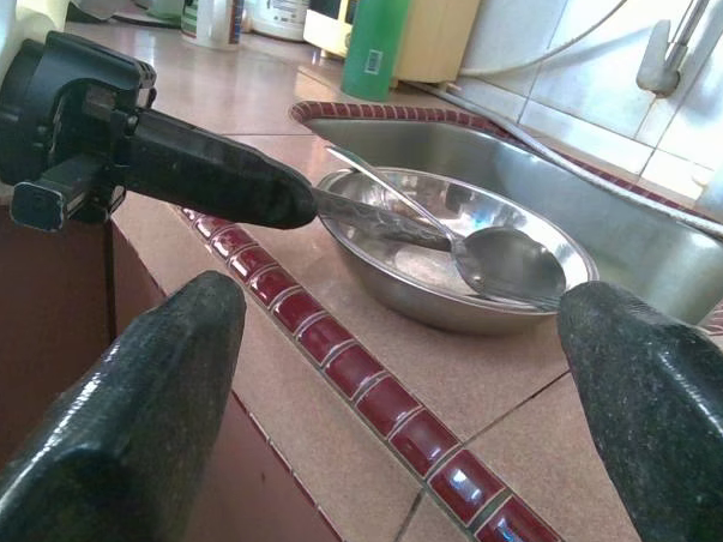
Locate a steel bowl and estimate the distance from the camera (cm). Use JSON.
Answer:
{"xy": [405, 283], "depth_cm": 20.4}

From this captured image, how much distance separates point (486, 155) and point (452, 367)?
0.505 m

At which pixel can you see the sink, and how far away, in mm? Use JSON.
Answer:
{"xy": [585, 218], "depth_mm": 570}

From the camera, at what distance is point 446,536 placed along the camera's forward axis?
0.151 metres

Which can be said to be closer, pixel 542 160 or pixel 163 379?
pixel 163 379

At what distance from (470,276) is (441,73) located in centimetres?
55.6

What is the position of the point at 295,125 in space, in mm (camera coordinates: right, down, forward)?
(-59, -131, 436)

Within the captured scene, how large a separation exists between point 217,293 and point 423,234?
0.552 ft

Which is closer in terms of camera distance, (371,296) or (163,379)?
(163,379)

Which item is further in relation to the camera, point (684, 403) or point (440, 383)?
point (440, 383)

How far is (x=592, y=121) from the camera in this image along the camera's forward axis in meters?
0.632

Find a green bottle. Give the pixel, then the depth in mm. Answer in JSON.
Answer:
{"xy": [380, 43], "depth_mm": 561}

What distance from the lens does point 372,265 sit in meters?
0.213

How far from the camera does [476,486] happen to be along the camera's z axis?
5.98 inches

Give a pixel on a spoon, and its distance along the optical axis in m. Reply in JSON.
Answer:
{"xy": [489, 259], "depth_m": 0.255}

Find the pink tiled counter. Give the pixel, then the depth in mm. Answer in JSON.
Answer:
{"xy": [465, 398], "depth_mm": 184}

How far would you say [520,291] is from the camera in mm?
236

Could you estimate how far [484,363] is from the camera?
0.206m

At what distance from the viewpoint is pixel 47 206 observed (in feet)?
0.473

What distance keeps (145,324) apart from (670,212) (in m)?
0.558

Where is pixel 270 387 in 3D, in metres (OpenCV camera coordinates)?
(-0.042, 0.053, 0.222)

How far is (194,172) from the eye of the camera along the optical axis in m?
0.189
